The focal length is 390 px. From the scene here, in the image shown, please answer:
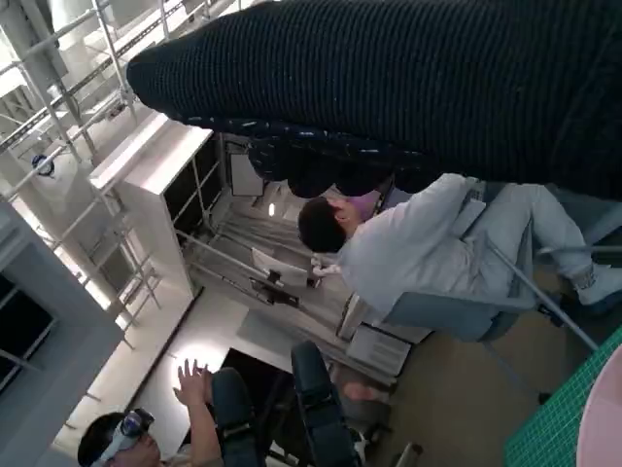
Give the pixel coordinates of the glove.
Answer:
(408, 89)

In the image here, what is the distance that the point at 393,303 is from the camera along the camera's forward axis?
131.8cm

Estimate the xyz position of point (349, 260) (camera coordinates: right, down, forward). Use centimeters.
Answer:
(13.9, 9.9, 138.2)

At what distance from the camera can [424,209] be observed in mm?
1268

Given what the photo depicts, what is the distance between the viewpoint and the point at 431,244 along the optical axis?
4.258 ft

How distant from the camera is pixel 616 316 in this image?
4.644 feet

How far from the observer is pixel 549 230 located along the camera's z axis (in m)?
1.403

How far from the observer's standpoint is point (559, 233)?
139.3 centimetres

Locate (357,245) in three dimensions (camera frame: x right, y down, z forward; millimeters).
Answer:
(163, 47, 1352)

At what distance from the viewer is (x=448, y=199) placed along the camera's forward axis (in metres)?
1.246

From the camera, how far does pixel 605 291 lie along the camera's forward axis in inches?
55.53
